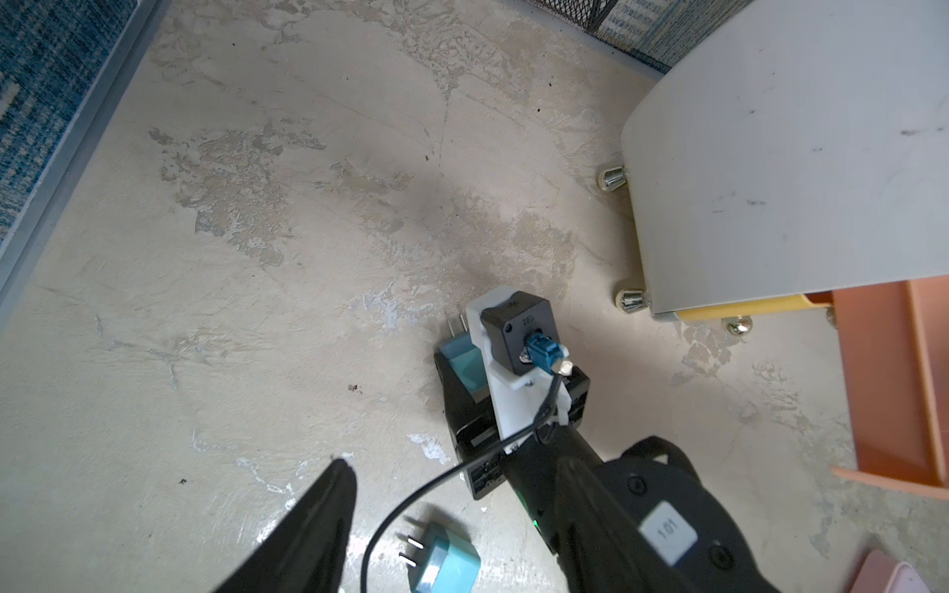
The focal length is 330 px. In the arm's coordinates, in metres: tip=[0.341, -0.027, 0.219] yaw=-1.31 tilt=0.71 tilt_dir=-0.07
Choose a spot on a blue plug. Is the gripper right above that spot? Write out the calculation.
Blue plug: at (446, 563)
Spot straight below the gripper: (397, 397)
Gap right in the image ~ 0.039 m
Gap up in the image ~ -0.113 m
Image right, in the arm's axes = (cos(yaw), sin(yaw)) = (cos(-1.31), sin(-1.31)) = (0.258, -0.966)
Image up, in the arm's axes = (-sin(yaw), cos(yaw)) = (0.966, 0.258)
Move = gap right * image right + gap up * image up = 0.039 * (0.258, -0.966) + (-0.113) * (0.966, 0.258) = (-0.099, -0.067) m
Target = tip + move = (0.341, -0.027) + (-0.099, -0.067) = (0.242, -0.094) m
Length of the move = sqrt((-0.099)**2 + (-0.067)**2) = 0.120 m
Lined up (within 0.02 m)? 0.120 >= 0.02, so no
